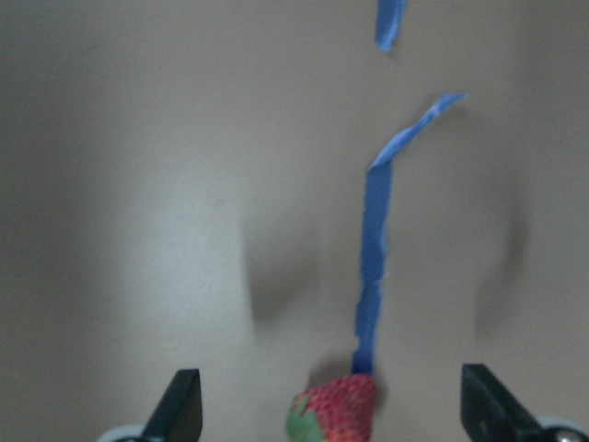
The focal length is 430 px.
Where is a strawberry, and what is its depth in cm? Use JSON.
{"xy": [332, 412], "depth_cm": 16.1}
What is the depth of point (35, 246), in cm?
18.0
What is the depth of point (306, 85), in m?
0.157
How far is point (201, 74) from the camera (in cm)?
15.9
